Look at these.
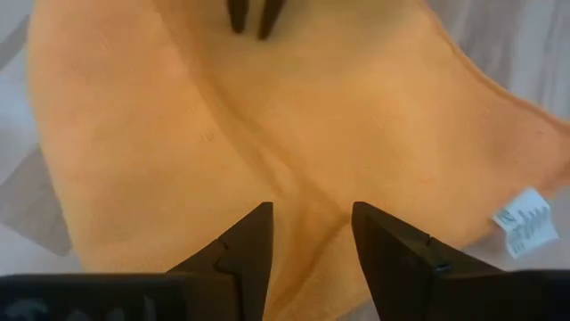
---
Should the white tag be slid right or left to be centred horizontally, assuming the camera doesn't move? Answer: left
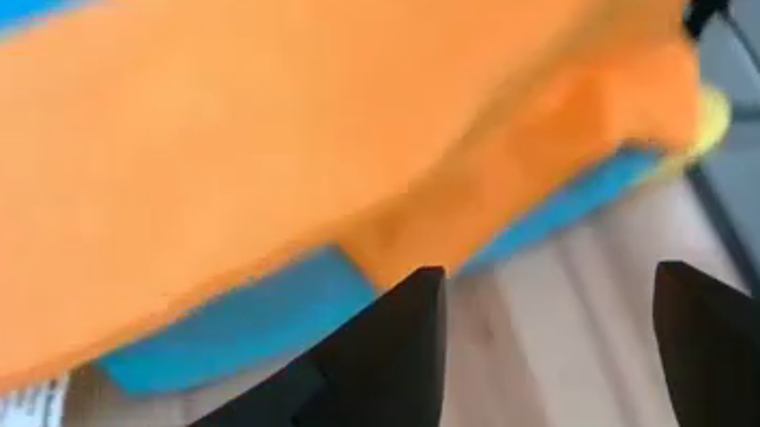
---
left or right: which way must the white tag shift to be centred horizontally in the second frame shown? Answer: right
